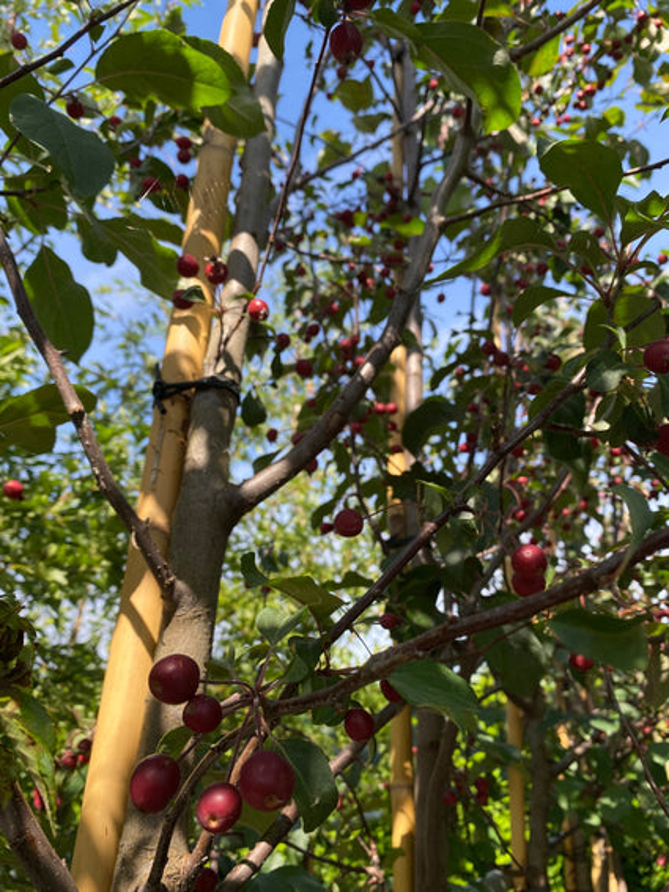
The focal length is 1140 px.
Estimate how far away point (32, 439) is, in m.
0.476
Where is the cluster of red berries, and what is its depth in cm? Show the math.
Location: (203, 719)
Opposite edges: (148, 678), (262, 810)
Size in pixels = √((262 − 148)² + (810 − 678)²) = 174 px
True size ≈ 5.7 cm
Depth = focal length × true size ÷ size in pixels = 1140 × 5.7 ÷ 174 = 37.3 cm
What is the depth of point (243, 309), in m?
0.597
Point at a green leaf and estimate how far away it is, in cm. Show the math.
Location: (162, 71)
Opposite edges: (99, 57), (232, 90)
Size in pixels = √((232 − 99)² + (90 − 57)²) = 137 px
True size ≈ 5.6 cm
Depth = focal length × true size ÷ size in pixels = 1140 × 5.6 ÷ 137 = 46.6 cm
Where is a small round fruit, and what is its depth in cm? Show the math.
Location: (155, 782)
Opposite edges: (140, 810), (167, 755)
Size in pixels = √((167 − 140)² + (810 − 755)²) = 61 px
True size ≈ 2.0 cm
Depth = focal length × true size ÷ size in pixels = 1140 × 2.0 ÷ 61 = 37.4 cm
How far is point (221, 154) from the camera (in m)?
0.659
